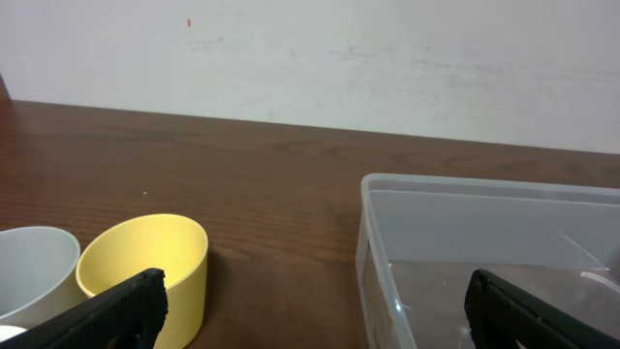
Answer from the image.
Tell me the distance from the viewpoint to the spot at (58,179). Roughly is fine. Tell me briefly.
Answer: The spot at (58,179) sits about 40 cm away.
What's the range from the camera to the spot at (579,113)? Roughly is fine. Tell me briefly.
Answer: That's 58 cm.
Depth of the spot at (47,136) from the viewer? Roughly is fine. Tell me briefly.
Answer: It's roughly 49 cm from the lens.
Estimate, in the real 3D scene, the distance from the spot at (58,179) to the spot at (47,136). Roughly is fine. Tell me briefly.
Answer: That's roughly 15 cm.
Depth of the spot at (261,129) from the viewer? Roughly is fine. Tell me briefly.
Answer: Estimated at 58 cm.
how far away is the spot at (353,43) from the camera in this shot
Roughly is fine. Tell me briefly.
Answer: It's roughly 52 cm from the lens.
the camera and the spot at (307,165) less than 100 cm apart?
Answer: yes
